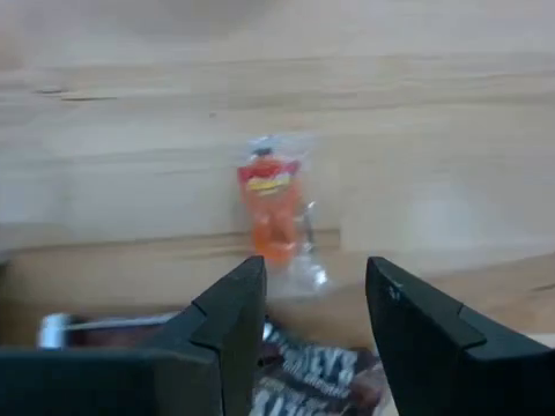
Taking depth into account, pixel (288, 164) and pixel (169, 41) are 75 millimetres apart.
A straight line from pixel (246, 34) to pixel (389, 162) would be 84 millimetres long.
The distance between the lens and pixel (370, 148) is 167 millimetres.
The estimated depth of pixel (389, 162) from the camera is 167 millimetres.
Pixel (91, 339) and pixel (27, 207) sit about 66 millimetres from each other.
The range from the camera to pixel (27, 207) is 170 millimetres.
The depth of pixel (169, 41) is 164 millimetres.
